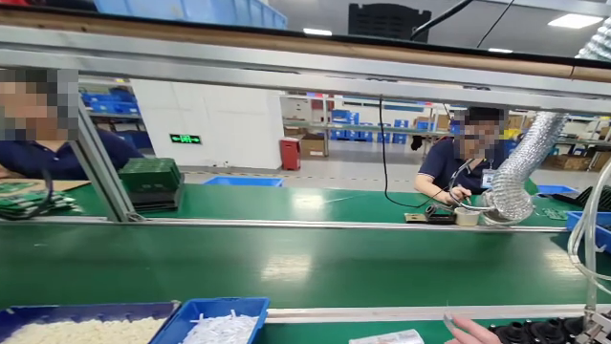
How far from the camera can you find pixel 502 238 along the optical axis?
834 mm

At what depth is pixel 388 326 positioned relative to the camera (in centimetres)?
43.0

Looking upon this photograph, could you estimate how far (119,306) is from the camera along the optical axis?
52.3cm

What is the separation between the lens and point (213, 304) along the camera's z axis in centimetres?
51.1

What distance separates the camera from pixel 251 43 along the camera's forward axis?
0.374m

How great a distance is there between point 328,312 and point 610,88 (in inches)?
23.98

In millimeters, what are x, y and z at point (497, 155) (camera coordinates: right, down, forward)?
(861, -125, 1249)

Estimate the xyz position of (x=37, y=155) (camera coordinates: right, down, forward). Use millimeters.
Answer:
(-1024, -43, 1652)

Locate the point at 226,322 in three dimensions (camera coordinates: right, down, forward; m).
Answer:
(-0.127, 0.315, 0.477)

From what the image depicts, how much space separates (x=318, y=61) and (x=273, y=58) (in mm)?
46

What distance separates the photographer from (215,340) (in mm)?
444

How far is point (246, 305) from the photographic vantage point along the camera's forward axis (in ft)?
1.628

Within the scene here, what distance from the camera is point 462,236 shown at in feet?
2.829

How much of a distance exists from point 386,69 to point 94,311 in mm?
624

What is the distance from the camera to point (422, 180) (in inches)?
49.10

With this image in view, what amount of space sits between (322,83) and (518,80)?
0.226 metres
